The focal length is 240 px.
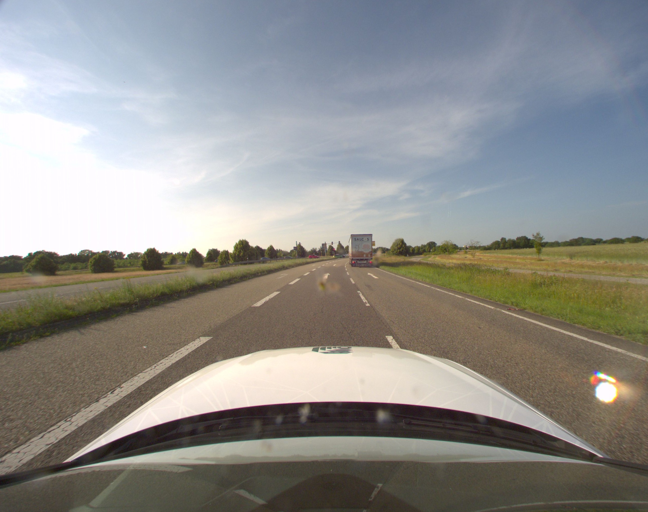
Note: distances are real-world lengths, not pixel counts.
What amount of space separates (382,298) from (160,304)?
24.8 feet

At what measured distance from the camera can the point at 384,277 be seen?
53.5 feet

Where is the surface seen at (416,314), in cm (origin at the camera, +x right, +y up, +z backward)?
(223, -151, -618)

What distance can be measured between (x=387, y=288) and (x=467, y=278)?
5750 mm

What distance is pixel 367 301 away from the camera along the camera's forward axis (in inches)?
309

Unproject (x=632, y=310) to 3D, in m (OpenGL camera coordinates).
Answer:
(7.96, -1.43, -6.34)

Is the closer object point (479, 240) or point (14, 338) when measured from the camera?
point (14, 338)

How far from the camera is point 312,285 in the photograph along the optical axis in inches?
494

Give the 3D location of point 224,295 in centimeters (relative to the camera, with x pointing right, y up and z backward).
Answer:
(-428, -163, -992)

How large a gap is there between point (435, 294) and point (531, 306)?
121 inches

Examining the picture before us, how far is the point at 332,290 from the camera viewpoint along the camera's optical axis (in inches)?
424

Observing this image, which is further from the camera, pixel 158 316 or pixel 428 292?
pixel 428 292

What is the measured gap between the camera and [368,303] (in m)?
7.61

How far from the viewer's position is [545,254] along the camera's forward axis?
49.6m

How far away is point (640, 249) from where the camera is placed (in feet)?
101

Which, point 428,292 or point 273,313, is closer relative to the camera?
point 273,313

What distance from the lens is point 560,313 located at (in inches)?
230

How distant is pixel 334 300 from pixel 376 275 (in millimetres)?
10601

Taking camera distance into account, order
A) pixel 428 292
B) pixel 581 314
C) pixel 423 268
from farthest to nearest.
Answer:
pixel 423 268
pixel 428 292
pixel 581 314

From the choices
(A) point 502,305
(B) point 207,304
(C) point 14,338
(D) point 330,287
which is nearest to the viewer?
(C) point 14,338

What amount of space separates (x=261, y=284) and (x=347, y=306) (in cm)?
752

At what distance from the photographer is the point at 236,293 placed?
1026 centimetres

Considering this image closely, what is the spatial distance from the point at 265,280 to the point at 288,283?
276 cm
